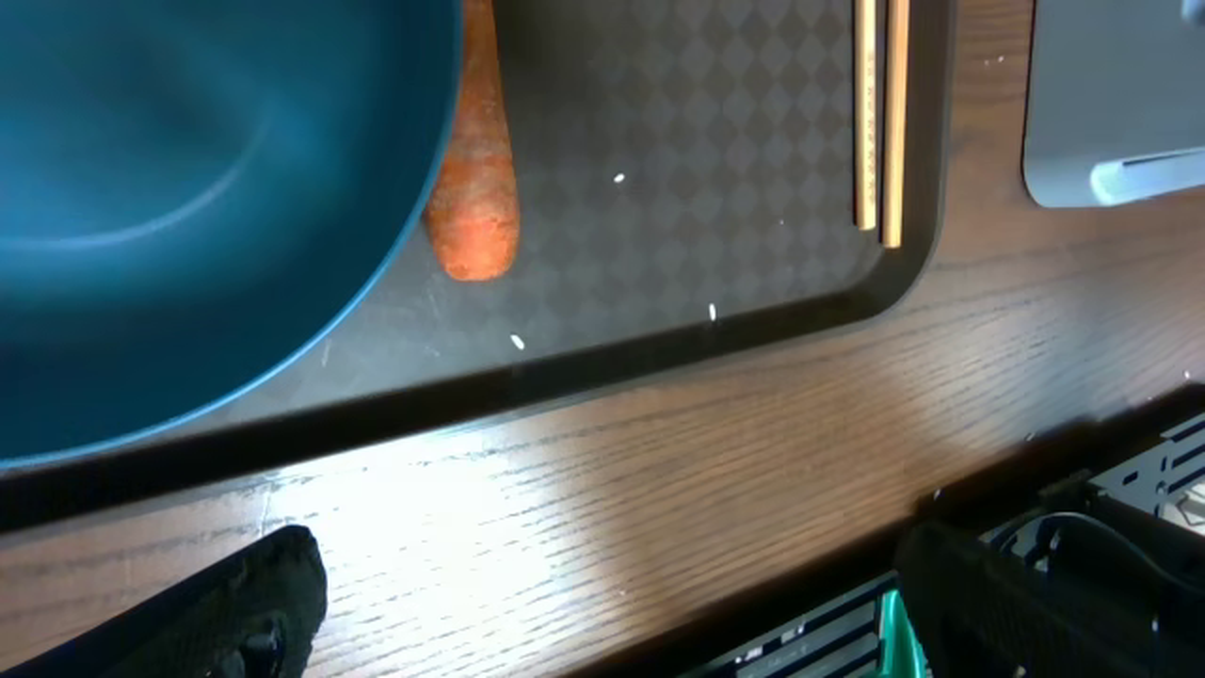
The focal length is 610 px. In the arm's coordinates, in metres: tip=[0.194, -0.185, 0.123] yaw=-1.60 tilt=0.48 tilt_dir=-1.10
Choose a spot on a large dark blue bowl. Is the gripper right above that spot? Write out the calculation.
Large dark blue bowl: pixel (223, 125)
Where the gripper would land: (445, 358)
Error right in the image ≈ -0.058 m
Error up in the image ≈ 0.073 m
Image right, in the arm's axes = (cos(yaw), sin(yaw)) = (cos(-1.60), sin(-1.60)) = (-0.029, -1.000)
Image up, in the arm's axes = (-sin(yaw), cos(yaw)) = (1.000, -0.029)
Move = error right × image right + error up × image up = -0.058 × (-0.029, -1.000) + 0.073 × (1.000, -0.029) = (0.075, 0.056) m
New position = tip + move = (0.194, -0.185) + (0.075, 0.056) = (0.269, -0.129) m
Distance to move = √(0.075² + 0.056²) = 0.094 m
Lined up (within 0.02 m)? 0.094 ≥ 0.02, so no
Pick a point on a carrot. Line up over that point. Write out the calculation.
Carrot: pixel (475, 198)
Where the gripper would land: (445, 358)
Error right in the image ≈ 0.005 m
Error up in the image ≈ 0.054 m
Image right, in the arm's axes = (cos(yaw), sin(yaw)) = (cos(-1.60), sin(-1.60)) = (-0.029, -1.000)
Image up, in the arm's axes = (-sin(yaw), cos(yaw)) = (1.000, -0.029)
Move = error right × image right + error up × image up = 0.005 × (-0.029, -1.000) + 0.054 × (1.000, -0.029) = (0.054, -0.007) m
New position = tip + move = (0.194, -0.185) + (0.054, -0.007) = (0.248, -0.192) m
Distance to move = √(0.054² + (-0.007)²) = 0.054 m
Lined up before moving (within 0.02 m)? 0.054 ≥ 0.02, so no
